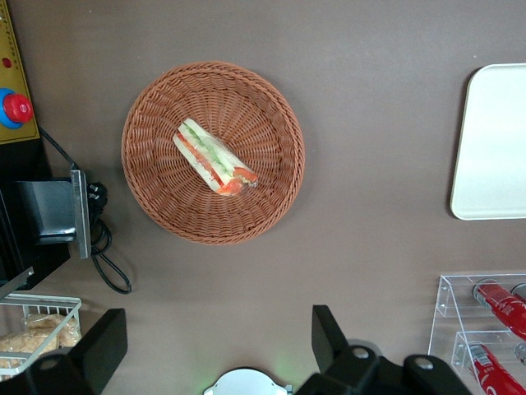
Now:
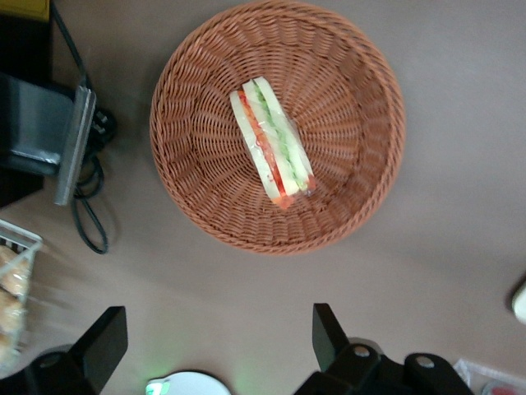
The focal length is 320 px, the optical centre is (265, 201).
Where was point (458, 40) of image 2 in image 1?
[308, 43]
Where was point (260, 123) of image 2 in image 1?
[195, 147]
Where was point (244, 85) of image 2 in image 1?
[179, 128]
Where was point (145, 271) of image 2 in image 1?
[165, 295]
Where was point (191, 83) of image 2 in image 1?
[145, 141]
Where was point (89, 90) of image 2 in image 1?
[78, 171]
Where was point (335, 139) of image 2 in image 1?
[258, 140]
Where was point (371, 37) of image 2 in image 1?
[251, 64]
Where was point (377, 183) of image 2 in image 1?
[295, 158]
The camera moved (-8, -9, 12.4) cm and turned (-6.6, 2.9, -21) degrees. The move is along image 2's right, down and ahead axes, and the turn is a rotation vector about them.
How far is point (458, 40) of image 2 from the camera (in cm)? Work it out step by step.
Same point in image 1: (308, 43)
Lens distortion: small
With the camera's turn undone = (308, 43) rotated by (6.6, -2.9, 21) degrees = (357, 22)
Disparity in x = 357 - 458 = -101 px
Pixels from centre = 357 - 265 = 92 px
Depth = (focal length * move right - pixels from centre * move ahead) / disparity = (320 * (-8) - 92 * 12.4) / (-101) = (-2560 - 1140.8) / (-101) = -3700.8 / (-101) = 36.6 cm
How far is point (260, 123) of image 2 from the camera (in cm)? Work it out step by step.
Same point in image 1: (195, 147)
Lens distortion: small
With the camera's turn undone = (195, 147) rotated by (6.6, -2.9, 21) degrees = (208, 82)
Disparity in x = 208 - 260 = -52 px
Pixels from centre = 208 - 265 = -57 px
Depth = (focal length * move right - pixels from centre * move ahead) / disparity = (320 * (-8) - (-57) * 12.4) / (-52) = (-2560 - (-706.8)) / (-52) = -1853.2 / (-52) = 35.6 cm
